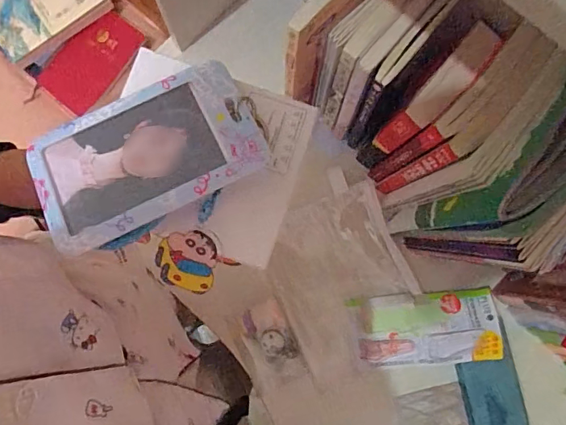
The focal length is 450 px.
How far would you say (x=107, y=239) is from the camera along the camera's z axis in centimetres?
21.2

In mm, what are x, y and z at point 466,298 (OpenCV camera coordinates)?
(252, 117, 623)

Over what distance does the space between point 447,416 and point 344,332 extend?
0.537 ft

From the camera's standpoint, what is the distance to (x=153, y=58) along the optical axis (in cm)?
24.0

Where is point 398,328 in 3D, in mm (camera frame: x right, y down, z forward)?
(158, 159, 621)

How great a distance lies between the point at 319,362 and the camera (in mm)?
635

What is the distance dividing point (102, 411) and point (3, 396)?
65mm

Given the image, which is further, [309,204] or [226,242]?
[309,204]

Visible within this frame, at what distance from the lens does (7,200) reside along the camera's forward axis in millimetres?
336

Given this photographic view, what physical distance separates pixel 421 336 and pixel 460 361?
2.23 inches

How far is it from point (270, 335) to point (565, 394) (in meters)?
0.41

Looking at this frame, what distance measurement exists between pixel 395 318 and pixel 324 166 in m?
0.24

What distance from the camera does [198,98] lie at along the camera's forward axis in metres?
0.23

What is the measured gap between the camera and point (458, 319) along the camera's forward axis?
608 mm

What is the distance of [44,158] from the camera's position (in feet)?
0.74

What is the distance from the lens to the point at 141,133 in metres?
0.23

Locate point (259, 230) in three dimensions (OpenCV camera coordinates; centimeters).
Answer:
(-1.2, 0.9, 23.2)

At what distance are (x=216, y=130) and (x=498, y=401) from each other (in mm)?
562

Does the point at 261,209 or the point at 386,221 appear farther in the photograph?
the point at 386,221

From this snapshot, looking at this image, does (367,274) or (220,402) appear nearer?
(220,402)

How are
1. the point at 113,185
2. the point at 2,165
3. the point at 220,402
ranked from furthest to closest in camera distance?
1. the point at 220,402
2. the point at 2,165
3. the point at 113,185

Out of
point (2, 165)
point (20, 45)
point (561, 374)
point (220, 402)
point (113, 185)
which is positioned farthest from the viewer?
point (20, 45)

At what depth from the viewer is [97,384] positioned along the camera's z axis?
0.27 metres
